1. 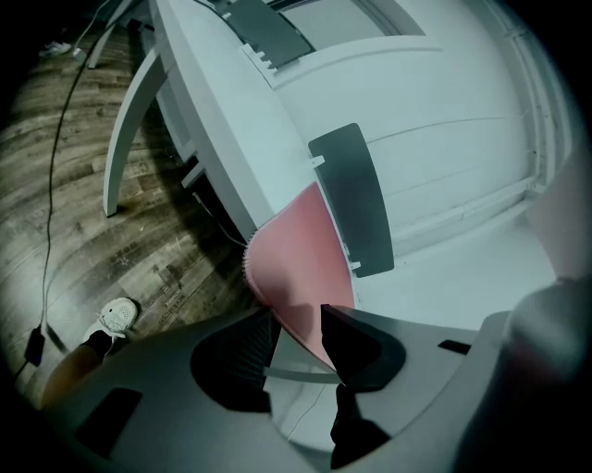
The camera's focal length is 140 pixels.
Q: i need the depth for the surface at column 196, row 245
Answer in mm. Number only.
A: 740
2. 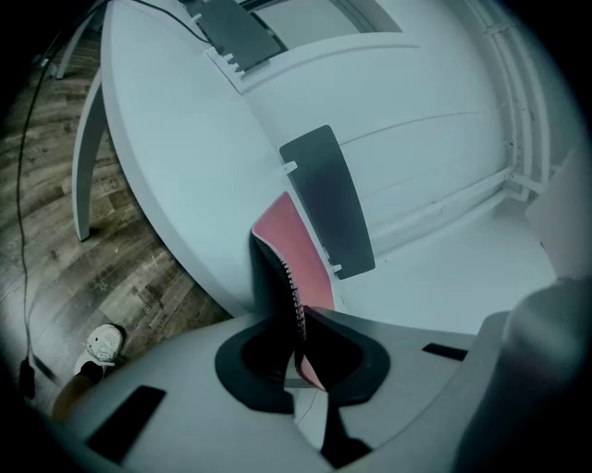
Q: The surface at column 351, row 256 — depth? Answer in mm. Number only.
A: 796
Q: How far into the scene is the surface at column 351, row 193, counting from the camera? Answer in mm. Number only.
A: 623
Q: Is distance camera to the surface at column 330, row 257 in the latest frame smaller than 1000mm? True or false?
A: True.
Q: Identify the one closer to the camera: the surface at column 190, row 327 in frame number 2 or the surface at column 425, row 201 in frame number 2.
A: surface at column 190, row 327 in frame number 2
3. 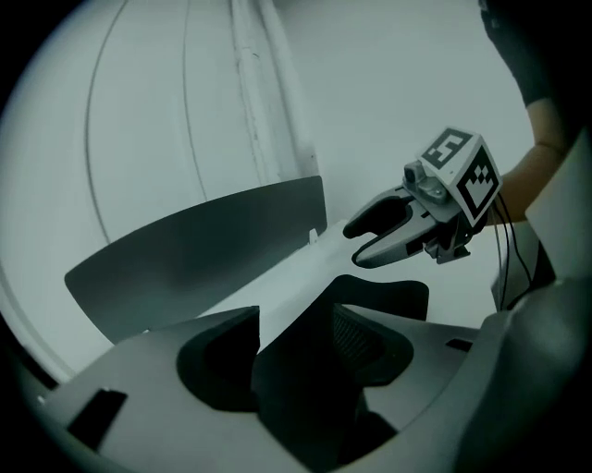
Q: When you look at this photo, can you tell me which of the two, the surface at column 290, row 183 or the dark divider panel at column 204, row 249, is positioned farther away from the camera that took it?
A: surface at column 290, row 183
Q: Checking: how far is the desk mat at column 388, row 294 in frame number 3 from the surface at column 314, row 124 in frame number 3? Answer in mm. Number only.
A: 810
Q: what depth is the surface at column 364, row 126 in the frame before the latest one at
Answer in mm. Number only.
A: 571
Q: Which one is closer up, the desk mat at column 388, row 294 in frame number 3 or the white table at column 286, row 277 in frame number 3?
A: desk mat
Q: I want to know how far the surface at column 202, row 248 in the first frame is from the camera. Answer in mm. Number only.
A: 768
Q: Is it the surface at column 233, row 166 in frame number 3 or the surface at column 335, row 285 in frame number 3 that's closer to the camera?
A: surface at column 335, row 285 in frame number 3
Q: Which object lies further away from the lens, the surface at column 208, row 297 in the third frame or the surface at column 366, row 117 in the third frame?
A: surface at column 366, row 117 in the third frame
